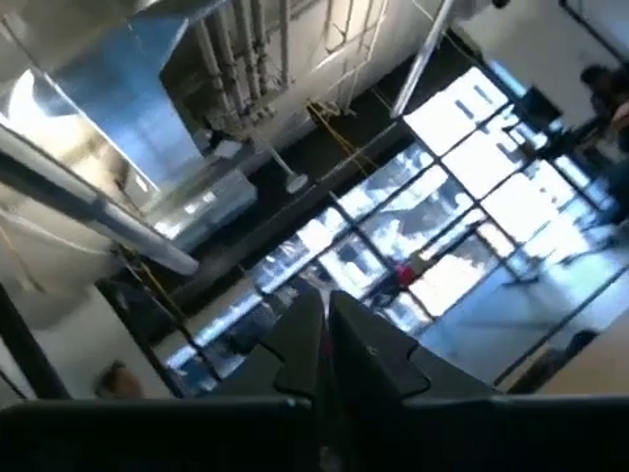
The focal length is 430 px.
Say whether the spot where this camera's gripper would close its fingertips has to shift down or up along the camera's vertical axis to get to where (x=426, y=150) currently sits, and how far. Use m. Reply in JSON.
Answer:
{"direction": "up", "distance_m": 0.934}

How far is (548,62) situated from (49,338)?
4.910 m

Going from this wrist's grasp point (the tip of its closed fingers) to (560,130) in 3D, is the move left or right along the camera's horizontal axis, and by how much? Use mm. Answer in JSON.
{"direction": "right", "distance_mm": 2249}

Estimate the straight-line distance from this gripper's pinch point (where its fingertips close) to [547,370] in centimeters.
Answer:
81.8

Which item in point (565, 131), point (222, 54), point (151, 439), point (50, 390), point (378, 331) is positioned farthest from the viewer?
point (565, 131)

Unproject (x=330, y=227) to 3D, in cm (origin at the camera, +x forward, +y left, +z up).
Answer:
(450.6, -16.3, 9.0)

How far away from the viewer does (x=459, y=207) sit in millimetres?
4509

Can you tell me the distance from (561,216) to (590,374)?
14.193 ft

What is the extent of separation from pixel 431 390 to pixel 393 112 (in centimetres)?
481.9

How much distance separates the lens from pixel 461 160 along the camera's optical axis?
4522 millimetres

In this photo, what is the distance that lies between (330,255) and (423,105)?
6.223 ft

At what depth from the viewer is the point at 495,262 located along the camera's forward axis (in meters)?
4.419

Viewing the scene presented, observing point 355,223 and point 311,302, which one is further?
point 355,223

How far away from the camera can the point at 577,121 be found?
3.960m

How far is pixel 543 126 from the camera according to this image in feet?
13.403

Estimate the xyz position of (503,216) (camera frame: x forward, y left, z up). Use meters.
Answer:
(4.436, -1.925, 0.195)

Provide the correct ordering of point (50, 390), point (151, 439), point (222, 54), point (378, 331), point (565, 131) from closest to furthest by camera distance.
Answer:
point (151, 439), point (378, 331), point (50, 390), point (222, 54), point (565, 131)

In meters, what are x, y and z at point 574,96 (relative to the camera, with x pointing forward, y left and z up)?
(3.927, -2.341, 1.260)

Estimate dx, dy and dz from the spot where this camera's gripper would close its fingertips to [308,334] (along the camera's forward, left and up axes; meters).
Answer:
(-0.031, 0.006, 0.000)

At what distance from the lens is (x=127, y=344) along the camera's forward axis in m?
3.138

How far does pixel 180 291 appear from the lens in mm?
4275

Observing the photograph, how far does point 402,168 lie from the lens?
4.597 metres

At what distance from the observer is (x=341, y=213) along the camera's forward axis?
452.3cm

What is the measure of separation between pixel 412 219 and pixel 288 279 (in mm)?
1431

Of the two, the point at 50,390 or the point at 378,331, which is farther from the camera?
the point at 50,390

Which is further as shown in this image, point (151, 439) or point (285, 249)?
point (285, 249)

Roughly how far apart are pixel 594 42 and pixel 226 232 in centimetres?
379.1
